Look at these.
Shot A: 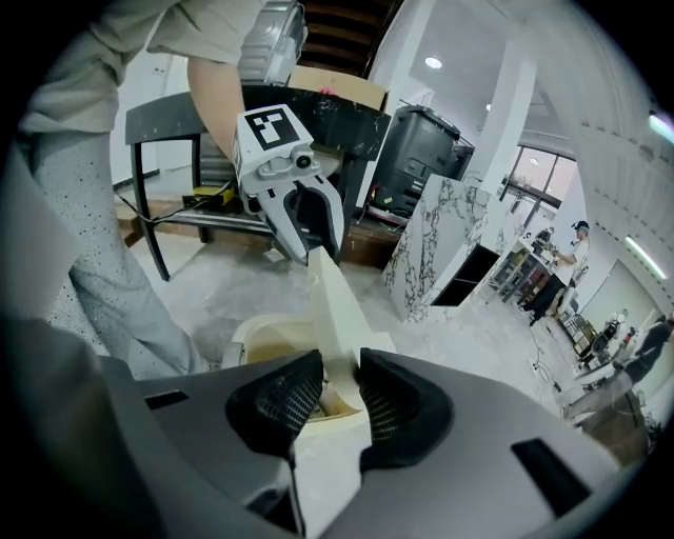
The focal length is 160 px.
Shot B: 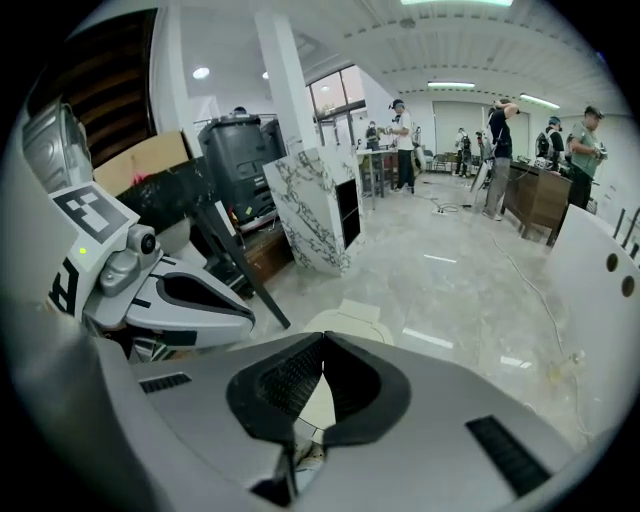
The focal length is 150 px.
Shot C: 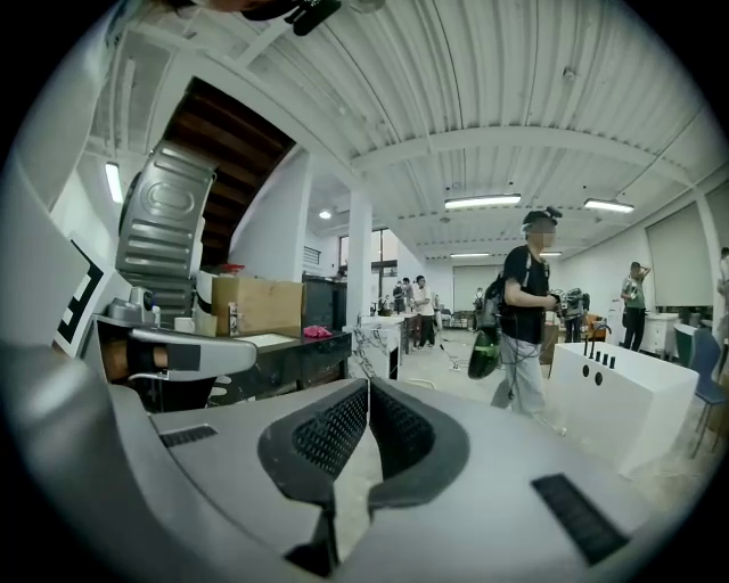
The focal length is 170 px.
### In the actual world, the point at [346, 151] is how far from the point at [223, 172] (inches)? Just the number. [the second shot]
38.8

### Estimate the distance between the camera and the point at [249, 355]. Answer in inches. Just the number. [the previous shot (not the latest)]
2.5

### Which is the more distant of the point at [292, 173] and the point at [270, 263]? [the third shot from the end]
point at [270, 263]

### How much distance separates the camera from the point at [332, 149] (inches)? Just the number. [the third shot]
60.7

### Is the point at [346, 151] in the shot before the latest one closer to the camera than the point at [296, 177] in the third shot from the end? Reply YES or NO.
NO

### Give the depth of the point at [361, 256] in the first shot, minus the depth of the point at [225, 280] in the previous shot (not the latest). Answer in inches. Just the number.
23.4

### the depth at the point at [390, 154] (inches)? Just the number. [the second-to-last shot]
88.3

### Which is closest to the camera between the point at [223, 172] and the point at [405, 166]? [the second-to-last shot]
point at [223, 172]

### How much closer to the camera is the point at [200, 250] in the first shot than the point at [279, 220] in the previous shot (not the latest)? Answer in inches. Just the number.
20.9

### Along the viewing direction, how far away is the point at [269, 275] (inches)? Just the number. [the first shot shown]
36.0

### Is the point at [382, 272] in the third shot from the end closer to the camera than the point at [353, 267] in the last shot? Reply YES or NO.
YES

